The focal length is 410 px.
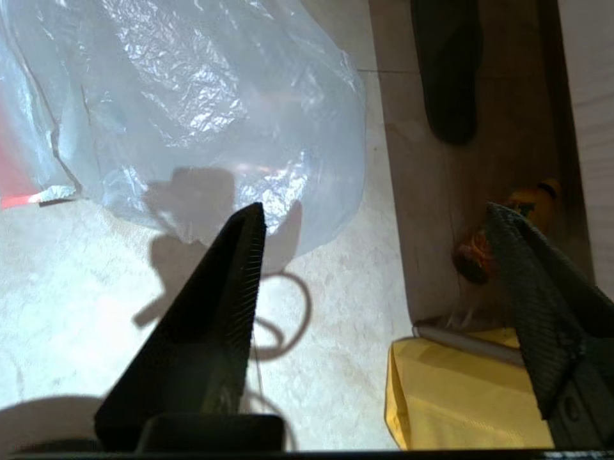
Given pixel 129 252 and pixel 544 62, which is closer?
pixel 129 252

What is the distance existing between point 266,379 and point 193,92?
1.092ft

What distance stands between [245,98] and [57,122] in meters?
0.16

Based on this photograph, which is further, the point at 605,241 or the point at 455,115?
the point at 455,115

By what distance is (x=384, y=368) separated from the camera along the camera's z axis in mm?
543

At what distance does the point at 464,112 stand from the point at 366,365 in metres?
0.40

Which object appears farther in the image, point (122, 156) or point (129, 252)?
point (129, 252)

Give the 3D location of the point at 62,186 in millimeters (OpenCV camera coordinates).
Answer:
(-207, -37, 365)

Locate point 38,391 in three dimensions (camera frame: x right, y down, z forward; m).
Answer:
(-0.280, 0.169, 0.450)

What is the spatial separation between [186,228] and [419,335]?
0.34 metres

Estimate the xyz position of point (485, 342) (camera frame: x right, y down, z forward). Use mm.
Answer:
(194, 123, 428)

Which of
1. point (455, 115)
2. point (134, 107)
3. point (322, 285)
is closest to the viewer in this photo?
point (134, 107)

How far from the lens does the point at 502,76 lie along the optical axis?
631 mm

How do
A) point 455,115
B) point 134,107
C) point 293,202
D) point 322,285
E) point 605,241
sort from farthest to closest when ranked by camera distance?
point 455,115
point 322,285
point 293,202
point 134,107
point 605,241

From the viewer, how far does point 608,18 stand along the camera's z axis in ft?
0.70

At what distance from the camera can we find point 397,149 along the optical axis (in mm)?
576

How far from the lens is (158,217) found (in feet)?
1.32

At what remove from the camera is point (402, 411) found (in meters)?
0.52

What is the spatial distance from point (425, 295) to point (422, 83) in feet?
1.04

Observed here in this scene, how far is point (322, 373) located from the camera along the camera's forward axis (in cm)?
51.9

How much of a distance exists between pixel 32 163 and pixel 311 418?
1.322 ft

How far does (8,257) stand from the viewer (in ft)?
1.51

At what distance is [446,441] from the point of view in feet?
1.43
